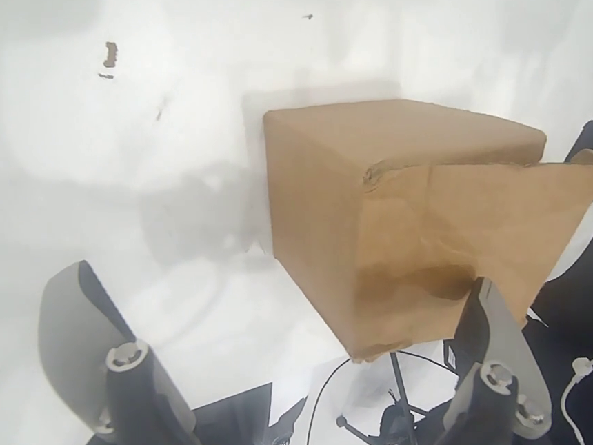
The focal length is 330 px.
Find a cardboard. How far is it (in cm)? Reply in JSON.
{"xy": [397, 201], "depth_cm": 9.2}
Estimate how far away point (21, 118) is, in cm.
10.5
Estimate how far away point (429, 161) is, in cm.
9.3
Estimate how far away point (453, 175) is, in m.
0.09
